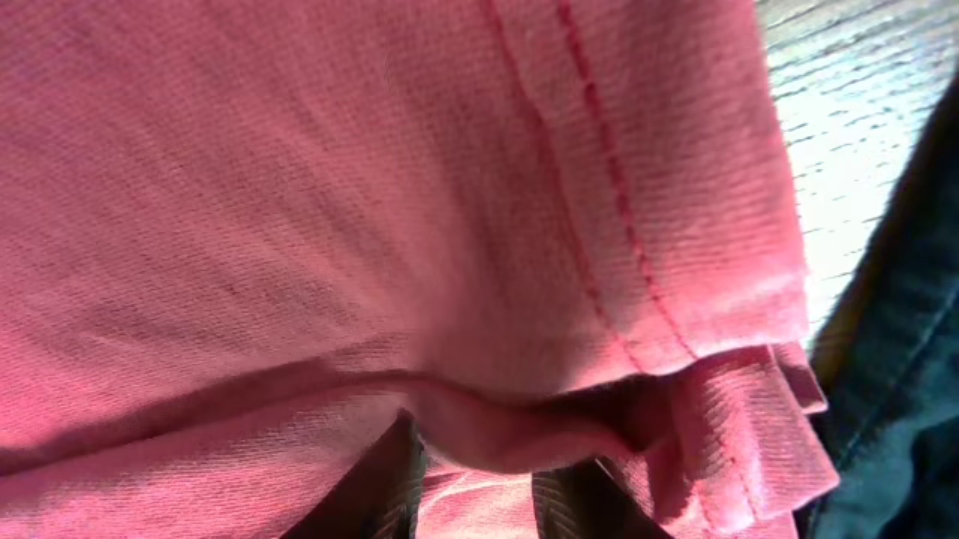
How far is the red cloth near (367, 208) displaced vertically from the end effector's aim, in the end effector frame? That's 4.7 centimeters up, gripper frame.
Do we move right or left to line up with the red cloth near (367, 208)? Hmm, left.
